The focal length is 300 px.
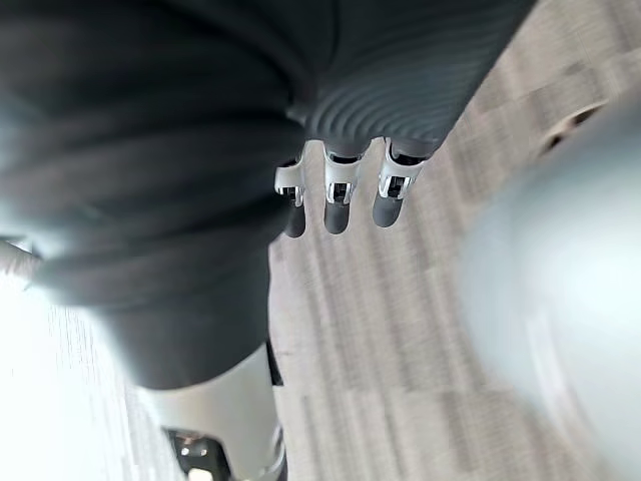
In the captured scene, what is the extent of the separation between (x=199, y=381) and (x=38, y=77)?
0.186 feet

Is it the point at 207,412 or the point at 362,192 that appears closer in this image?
the point at 207,412

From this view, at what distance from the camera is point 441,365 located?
57.7 centimetres

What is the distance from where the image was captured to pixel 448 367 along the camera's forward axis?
0.570 meters

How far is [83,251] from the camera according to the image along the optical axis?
4.9 cm

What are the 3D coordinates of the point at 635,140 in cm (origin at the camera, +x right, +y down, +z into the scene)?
(11.5, -4.0, 10.5)

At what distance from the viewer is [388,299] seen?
0.633 m

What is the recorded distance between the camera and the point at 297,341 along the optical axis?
758 mm

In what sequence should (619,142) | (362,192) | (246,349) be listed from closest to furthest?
(246,349), (619,142), (362,192)

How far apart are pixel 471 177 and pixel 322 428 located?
0.639m

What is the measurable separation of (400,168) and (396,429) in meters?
0.642

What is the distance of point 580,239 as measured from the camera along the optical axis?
113mm

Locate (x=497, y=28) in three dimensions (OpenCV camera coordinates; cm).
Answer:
(4.0, -4.8, 6.4)

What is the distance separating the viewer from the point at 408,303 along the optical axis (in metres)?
0.611

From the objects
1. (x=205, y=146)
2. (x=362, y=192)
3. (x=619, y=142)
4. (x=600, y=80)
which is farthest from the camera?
(x=362, y=192)

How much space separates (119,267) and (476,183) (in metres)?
0.594

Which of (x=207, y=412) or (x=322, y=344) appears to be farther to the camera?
(x=322, y=344)

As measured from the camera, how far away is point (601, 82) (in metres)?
0.443

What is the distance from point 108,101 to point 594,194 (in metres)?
0.150

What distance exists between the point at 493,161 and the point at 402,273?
0.836 ft

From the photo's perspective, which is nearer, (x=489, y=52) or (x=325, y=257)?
(x=489, y=52)

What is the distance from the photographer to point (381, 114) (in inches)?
3.32

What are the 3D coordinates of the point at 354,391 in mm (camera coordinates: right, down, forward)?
(93, 311, 678)
